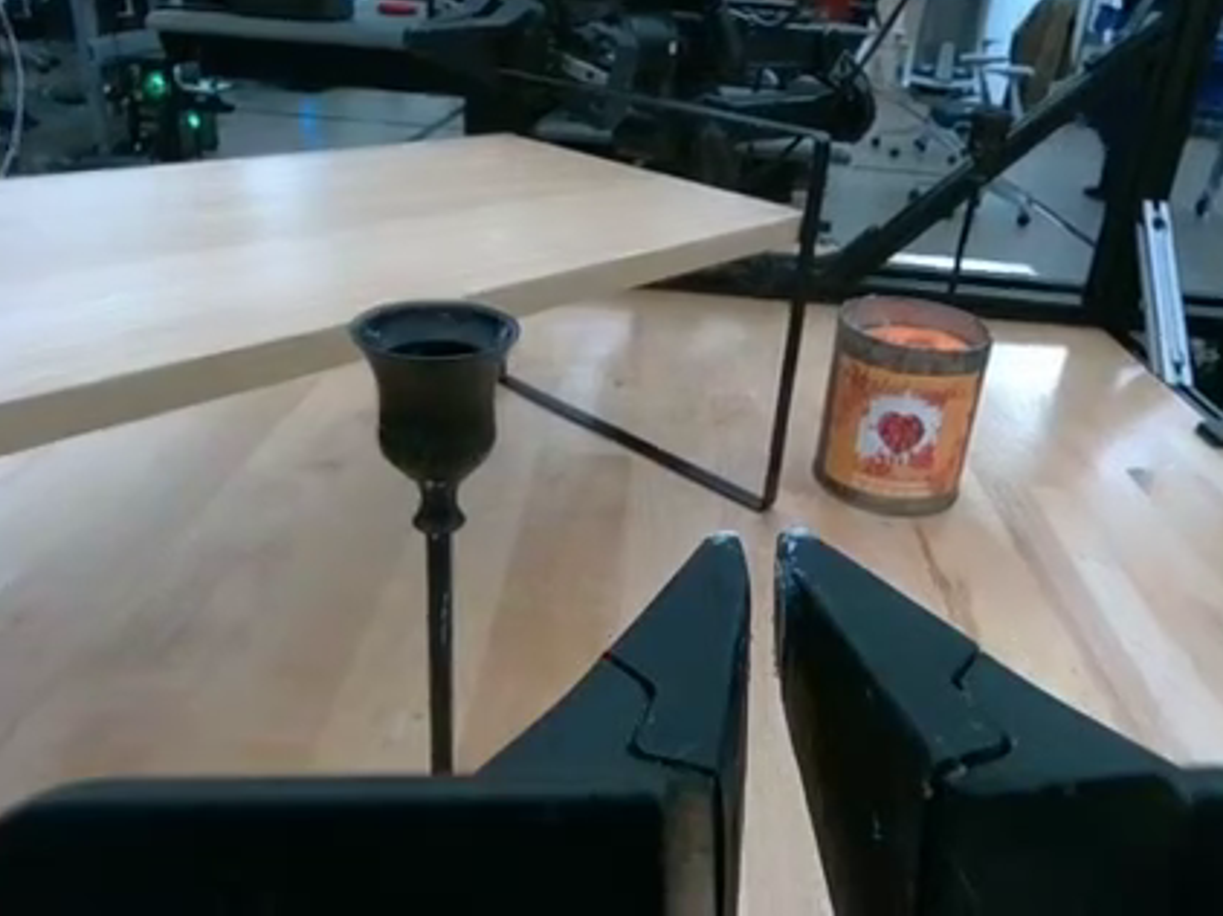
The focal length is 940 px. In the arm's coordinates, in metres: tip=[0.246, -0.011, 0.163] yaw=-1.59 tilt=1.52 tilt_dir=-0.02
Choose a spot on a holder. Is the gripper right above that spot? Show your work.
Holder: pixel (436, 424)
Where the gripper would land: below the image
Offset right in the image: about -0.053 m
Offset up in the image: about 0.069 m
Image right, in the arm's axes = (cos(yaw), sin(yaw)) = (cos(-1.59), sin(-1.59)) = (-0.019, -1.000)
Image up, in the arm's axes = (-sin(yaw), cos(yaw)) = (1.000, -0.019)
Move = offset right * image right + offset up * image up = -0.053 * (-0.019, -1.000) + 0.069 * (1.000, -0.019) = (0.070, 0.052) m
New position = tip + move = (0.246, -0.011) + (0.070, 0.052) = (0.316, 0.041) m
Distance to move = sqrt(0.070^2 + 0.052^2) = 0.087 m
Lined up (within 0.02 m)? 0.087 >= 0.02, so no
